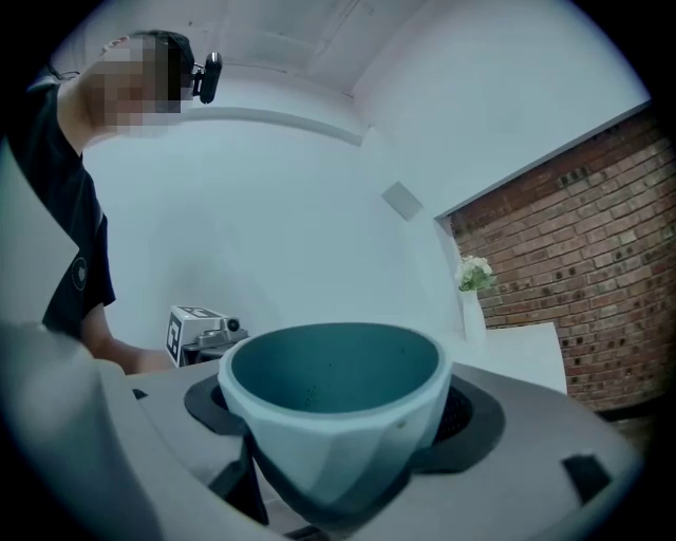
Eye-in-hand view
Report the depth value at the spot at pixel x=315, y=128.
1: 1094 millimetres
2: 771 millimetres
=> 2
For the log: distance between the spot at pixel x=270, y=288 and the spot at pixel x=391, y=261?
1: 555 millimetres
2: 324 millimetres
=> 1
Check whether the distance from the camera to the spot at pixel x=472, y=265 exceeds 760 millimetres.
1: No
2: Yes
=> 1
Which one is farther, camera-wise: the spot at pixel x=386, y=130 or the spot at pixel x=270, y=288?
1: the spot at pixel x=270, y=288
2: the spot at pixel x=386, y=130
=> 2
